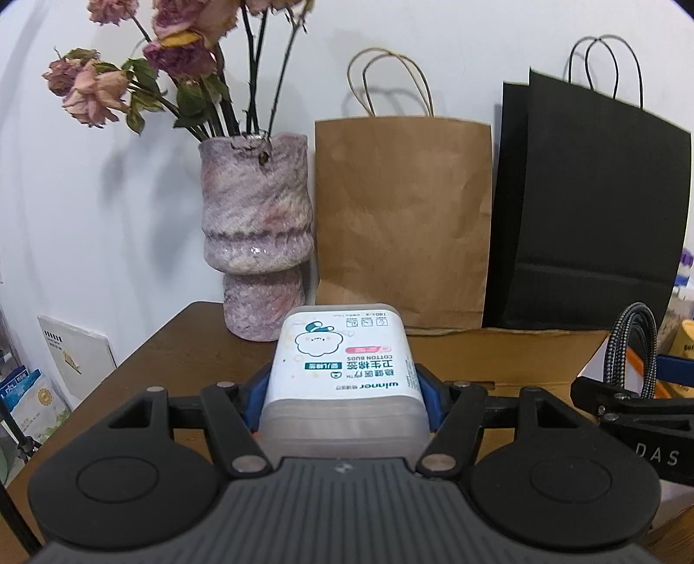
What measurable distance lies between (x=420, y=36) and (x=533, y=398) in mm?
421

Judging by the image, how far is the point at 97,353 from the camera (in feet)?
2.152

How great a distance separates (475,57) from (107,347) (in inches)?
36.87

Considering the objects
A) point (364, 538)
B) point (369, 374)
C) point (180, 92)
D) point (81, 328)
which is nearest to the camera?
point (364, 538)

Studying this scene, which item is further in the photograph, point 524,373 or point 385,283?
point 385,283

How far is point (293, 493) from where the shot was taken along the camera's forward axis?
5.1cm

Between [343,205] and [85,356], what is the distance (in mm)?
845

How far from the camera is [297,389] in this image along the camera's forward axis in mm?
113

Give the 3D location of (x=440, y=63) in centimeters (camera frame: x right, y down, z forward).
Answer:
(11.8, -28.3, 32.1)

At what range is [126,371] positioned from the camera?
12.37 inches

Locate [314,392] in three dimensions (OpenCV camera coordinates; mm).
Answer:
(-11, 37, 111)

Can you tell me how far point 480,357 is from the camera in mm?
300

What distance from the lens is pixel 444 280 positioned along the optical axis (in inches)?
13.96

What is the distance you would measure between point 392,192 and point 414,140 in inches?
2.52

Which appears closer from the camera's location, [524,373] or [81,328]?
[524,373]

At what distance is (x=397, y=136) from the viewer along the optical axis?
12.78 inches

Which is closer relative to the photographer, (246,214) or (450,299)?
(246,214)

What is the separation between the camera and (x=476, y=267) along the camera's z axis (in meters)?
0.347

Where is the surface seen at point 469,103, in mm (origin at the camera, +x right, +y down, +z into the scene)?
(154, -232, 336)

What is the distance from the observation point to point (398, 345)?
132mm

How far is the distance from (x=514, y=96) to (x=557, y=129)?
67mm

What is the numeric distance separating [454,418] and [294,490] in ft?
0.157

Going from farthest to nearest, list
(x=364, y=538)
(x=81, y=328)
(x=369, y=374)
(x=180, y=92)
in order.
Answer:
(x=81, y=328) > (x=180, y=92) > (x=369, y=374) > (x=364, y=538)
